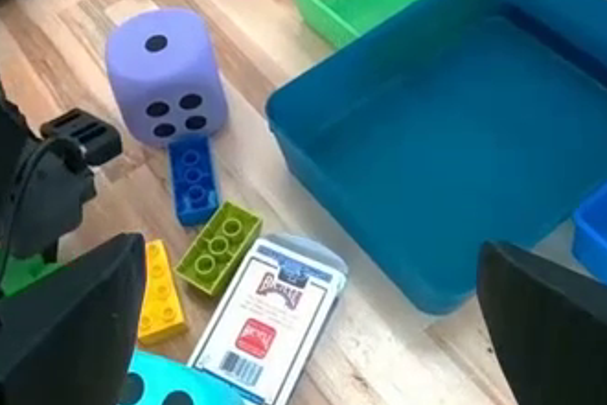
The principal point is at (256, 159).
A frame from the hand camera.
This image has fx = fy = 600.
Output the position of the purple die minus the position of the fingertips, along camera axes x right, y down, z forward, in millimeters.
[-82, -92, 324]

